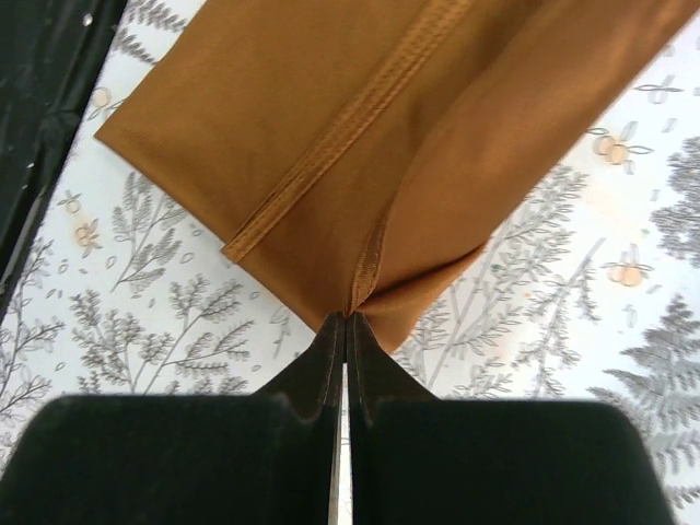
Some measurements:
Where along the depth axis is pixel (x=485, y=91), counting from the camera, in cm? Answer in JSON.
Answer: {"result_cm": 19}
From where the camera is, is pixel (x=469, y=396) the more distant one compared to pixel (x=181, y=25)? Answer in JSON.
Answer: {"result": true}
In terms of distance from the camera, by what margin does pixel (x=140, y=34) exceed pixel (x=571, y=490), in cm? Answer in JSON.
Answer: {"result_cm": 16}
Please tell me the depth of pixel (x=235, y=66) as seen from the camera. Report lengths in cm. Answer in JSON.
Answer: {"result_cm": 19}
Could you tell me how far apart pixel (x=181, y=25) and pixel (x=140, y=34) really are, in cm? Answer in JSON.
Answer: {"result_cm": 2}
Estimate depth: pixel (x=223, y=310). Report lengths in cm. Answer in JSON.
Answer: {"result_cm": 21}
Estimate the distance that separates pixel (x=235, y=66) and pixel (x=571, y=490). Report lengths in cm. Answer in JSON.
Answer: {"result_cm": 20}
